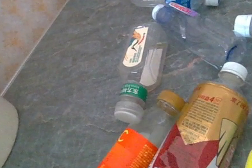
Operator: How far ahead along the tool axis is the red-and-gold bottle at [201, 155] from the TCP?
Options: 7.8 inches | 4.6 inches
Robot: 4.6 inches
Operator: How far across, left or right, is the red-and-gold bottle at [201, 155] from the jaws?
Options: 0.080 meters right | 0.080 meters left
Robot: 0.080 meters right
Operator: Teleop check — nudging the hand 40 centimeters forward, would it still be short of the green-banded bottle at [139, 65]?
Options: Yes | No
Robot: No
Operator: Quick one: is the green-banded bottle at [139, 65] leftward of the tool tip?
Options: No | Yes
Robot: No
